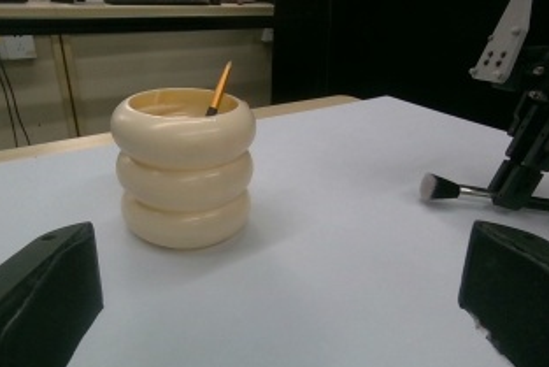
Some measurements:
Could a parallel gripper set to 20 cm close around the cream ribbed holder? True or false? True.
